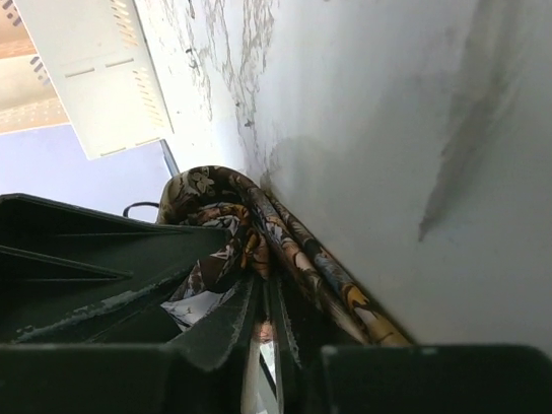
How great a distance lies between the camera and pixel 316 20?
6.6 cm

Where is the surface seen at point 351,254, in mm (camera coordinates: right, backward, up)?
(16, -85, -10)

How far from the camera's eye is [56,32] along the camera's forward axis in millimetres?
328

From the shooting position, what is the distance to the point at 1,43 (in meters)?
0.515

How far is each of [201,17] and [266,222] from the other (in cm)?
7.6

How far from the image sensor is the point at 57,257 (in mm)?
131

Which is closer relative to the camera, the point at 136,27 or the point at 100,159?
the point at 136,27

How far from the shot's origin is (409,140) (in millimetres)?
54

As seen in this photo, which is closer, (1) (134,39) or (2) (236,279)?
(2) (236,279)

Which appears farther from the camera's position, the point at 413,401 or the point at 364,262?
the point at 364,262

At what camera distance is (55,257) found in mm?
131

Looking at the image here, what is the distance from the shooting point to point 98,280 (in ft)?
0.405

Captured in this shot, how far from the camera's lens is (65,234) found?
14.0cm

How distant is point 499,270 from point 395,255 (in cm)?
2.2

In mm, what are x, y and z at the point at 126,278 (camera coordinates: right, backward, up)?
(-47, -123, -23)

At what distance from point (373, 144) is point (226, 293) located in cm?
6.8

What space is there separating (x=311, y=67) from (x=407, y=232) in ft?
0.114

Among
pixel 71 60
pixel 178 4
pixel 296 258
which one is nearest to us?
pixel 296 258

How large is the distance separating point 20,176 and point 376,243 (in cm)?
75.5

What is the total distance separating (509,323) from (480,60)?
3.1cm

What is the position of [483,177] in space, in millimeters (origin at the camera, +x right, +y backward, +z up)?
(23, -44, 3)

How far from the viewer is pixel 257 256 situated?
0.401 feet

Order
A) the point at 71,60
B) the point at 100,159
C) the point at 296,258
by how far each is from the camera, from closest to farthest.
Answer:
the point at 296,258 < the point at 71,60 < the point at 100,159
